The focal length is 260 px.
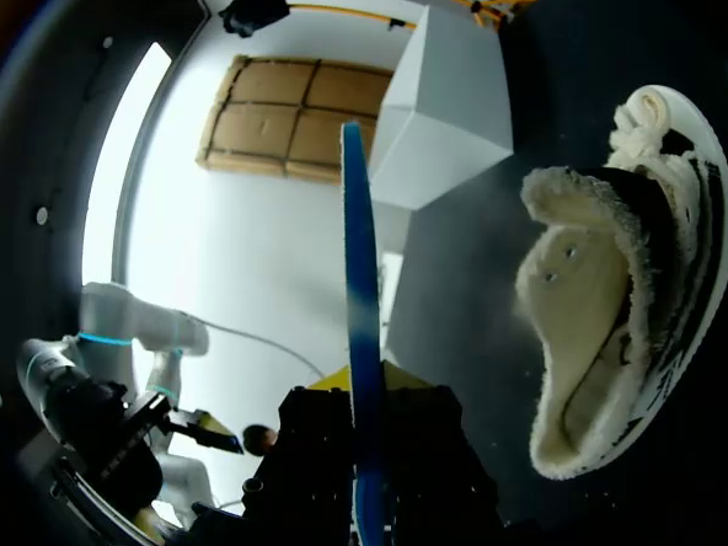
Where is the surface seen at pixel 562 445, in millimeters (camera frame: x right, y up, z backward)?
(125, -112, -101)

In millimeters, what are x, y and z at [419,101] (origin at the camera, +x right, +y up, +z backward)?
(63, 197, -249)

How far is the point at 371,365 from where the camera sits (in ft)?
0.244

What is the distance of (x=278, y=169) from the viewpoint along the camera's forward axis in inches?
51.06

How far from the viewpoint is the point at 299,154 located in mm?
1277

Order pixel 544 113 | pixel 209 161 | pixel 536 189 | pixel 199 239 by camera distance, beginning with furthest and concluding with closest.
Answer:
1. pixel 199 239
2. pixel 209 161
3. pixel 544 113
4. pixel 536 189

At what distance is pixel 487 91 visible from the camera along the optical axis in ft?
0.868

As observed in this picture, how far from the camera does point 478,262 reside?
33.1cm

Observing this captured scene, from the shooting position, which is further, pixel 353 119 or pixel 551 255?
pixel 353 119

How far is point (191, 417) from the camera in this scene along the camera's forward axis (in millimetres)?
152

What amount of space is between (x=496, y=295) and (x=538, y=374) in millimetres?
116

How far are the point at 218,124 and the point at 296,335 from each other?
137.7 cm

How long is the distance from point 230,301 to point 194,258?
36.2 centimetres

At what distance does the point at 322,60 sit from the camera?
1205 millimetres

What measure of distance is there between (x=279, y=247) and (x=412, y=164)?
1.193 metres

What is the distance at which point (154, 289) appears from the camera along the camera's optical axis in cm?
136.8

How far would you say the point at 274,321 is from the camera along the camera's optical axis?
1.483m

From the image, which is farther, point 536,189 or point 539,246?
point 539,246

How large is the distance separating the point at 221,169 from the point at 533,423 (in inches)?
67.20

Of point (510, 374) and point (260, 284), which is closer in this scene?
point (510, 374)

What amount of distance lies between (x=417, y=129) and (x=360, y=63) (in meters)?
1.471

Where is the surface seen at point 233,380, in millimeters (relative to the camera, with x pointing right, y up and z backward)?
(-878, -717, -1483)

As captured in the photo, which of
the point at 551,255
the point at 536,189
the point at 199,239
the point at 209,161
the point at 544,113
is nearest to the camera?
the point at 536,189
